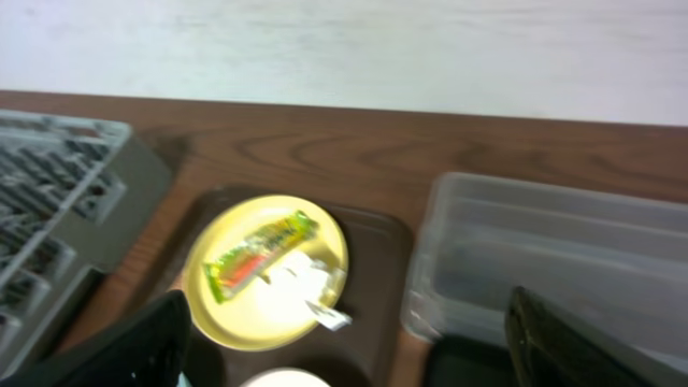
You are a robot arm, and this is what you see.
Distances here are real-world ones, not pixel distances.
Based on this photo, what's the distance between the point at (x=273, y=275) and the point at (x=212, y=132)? Roughly 12.0 inches
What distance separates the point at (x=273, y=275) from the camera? Roughly 15.4 inches
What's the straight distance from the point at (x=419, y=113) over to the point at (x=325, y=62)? Roughly 6.4 inches
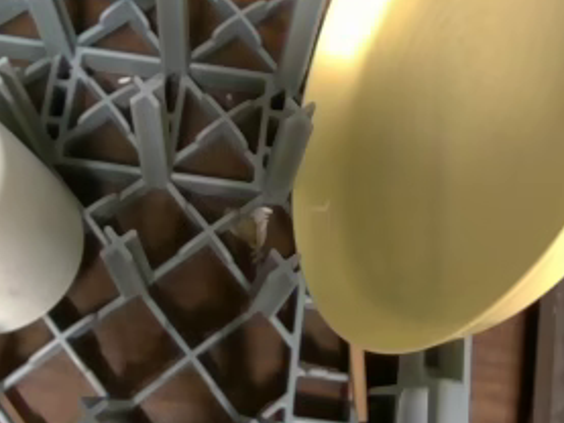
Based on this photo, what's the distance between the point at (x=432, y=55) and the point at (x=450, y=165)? Roughly 1.8 inches
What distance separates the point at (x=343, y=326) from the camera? Roughly 8.8 inches
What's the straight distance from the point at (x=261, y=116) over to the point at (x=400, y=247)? Roughly 4.2 inches
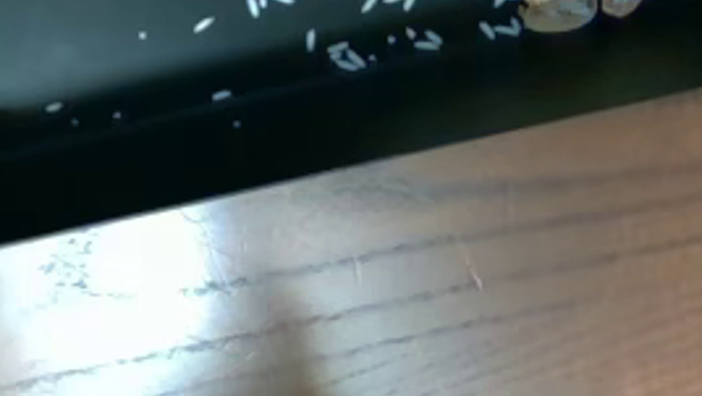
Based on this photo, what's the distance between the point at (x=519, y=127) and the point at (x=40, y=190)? Roughly 5.2 inches
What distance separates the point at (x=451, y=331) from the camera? Roughly 12.2 inches
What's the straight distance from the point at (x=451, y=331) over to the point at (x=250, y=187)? Roughly 4.6 inches
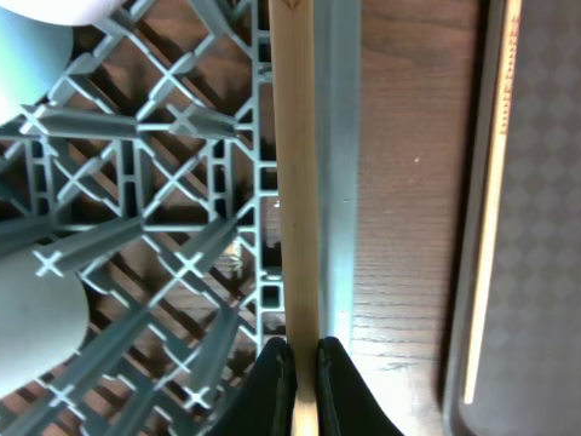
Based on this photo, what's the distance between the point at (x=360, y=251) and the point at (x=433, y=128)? Roughly 3.3 inches
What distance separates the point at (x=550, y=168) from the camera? Roughly 8.9 inches
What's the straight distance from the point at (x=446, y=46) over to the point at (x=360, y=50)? Roughly 1.9 inches
